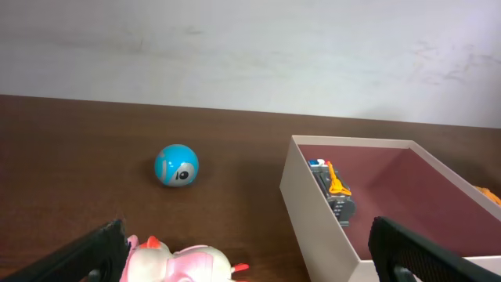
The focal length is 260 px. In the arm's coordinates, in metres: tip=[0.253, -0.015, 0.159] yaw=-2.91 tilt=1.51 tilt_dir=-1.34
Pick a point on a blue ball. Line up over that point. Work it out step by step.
Blue ball: pixel (176, 161)
Where the gripper would land: below the picture
Offset right in the picture: about -0.083 m
Offset up in the picture: about 0.210 m
Picture right, in the arm's axes = (cos(yaw), sin(yaw)) = (cos(-2.91), sin(-2.91)) = (-0.973, -0.230)
Picture up, in the arm's axes = (-sin(yaw), cos(yaw)) = (0.230, -0.973)
Move = offset right * picture right + offset up * picture up = -0.083 * (-0.973, -0.230) + 0.210 * (0.230, -0.973) = (0.129, -0.185) m
New position = tip + move = (0.253, -0.015) + (0.129, -0.185) = (0.382, -0.200) m
Length of the move = sqrt(0.129^2 + (-0.185)^2) = 0.226 m
Lined up to begin with (within 0.02 m)? 0.226 >= 0.02, so no
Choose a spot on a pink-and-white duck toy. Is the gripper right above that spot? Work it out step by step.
Pink-and-white duck toy: pixel (197, 265)
Where the gripper would land: below the picture
Offset right in the picture: about -0.029 m
Offset up in the picture: about 0.066 m
Picture right, in the arm's axes = (cos(yaw), sin(yaw)) = (cos(-2.91), sin(-2.91)) = (-0.973, -0.230)
Picture up, in the arm's axes = (-sin(yaw), cos(yaw)) = (0.230, -0.973)
Move = offset right * picture right + offset up * picture up = -0.029 * (-0.973, -0.230) + 0.066 * (0.230, -0.973) = (0.043, -0.058) m
New position = tip + move = (0.253, -0.015) + (0.043, -0.058) = (0.296, -0.073) m
Length of the move = sqrt(0.043^2 + (-0.058)^2) = 0.072 m
Lined up (within 0.02 m)? 0.072 >= 0.02, so no
